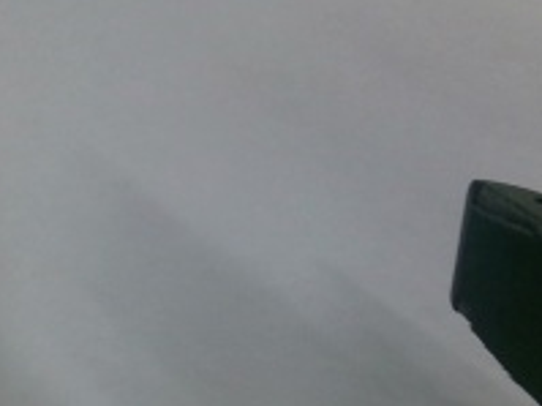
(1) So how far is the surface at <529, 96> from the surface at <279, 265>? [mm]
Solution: Around 78 millimetres
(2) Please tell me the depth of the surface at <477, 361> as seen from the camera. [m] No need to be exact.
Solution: Around 0.13 metres
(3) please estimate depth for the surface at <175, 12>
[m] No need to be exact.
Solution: Around 0.17 metres
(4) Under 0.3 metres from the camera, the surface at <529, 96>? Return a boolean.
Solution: True
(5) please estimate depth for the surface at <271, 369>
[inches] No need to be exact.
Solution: Around 5 inches
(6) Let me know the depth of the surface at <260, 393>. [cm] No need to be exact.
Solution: Around 13 centimetres
